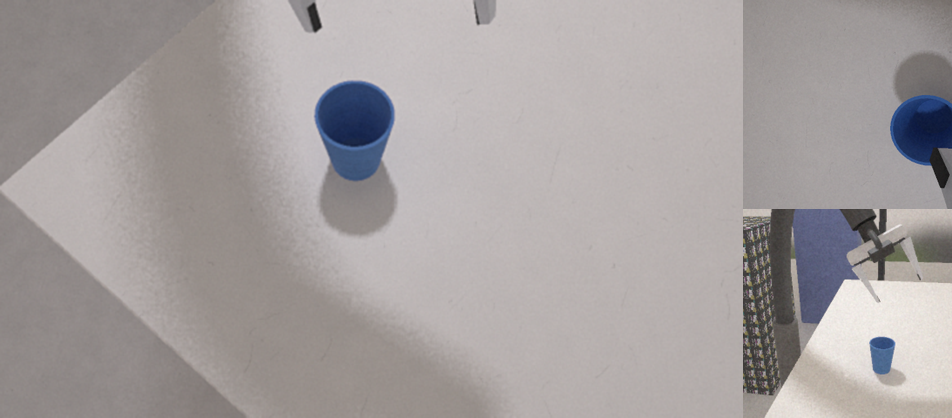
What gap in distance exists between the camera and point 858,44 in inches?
13.44

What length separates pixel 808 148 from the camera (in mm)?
396

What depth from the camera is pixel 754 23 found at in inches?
16.02

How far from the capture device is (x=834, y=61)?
35.8 centimetres

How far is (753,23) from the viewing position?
40.7 centimetres

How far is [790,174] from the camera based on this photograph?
1.371ft
